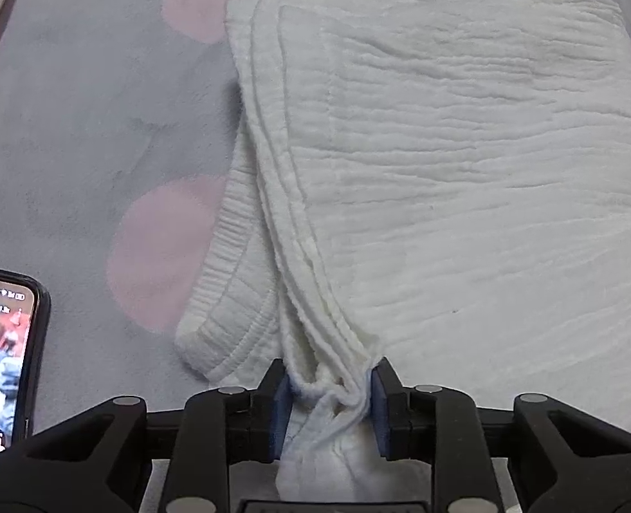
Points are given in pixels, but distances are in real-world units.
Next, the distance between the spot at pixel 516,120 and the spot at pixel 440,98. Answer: 3.4 centimetres
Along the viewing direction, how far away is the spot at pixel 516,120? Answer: 17.5 centimetres
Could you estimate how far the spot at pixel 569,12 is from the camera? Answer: 18.8 centimetres
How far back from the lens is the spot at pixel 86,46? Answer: 21.5 centimetres
